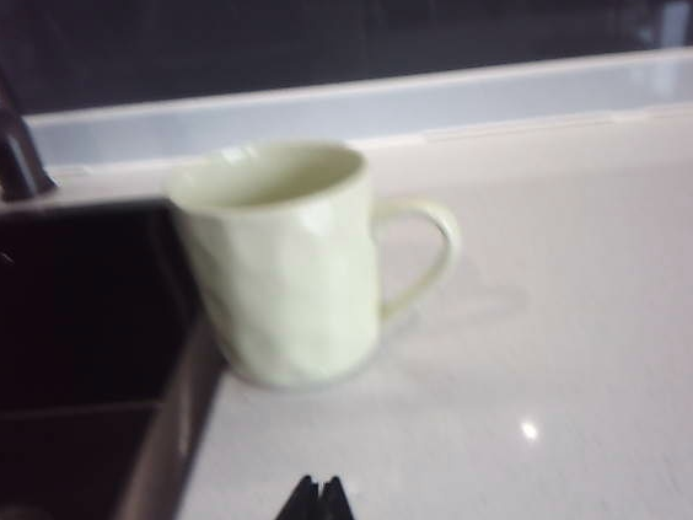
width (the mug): 114 millimeters
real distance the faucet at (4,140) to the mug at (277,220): 425 millimeters
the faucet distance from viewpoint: 501 millimeters
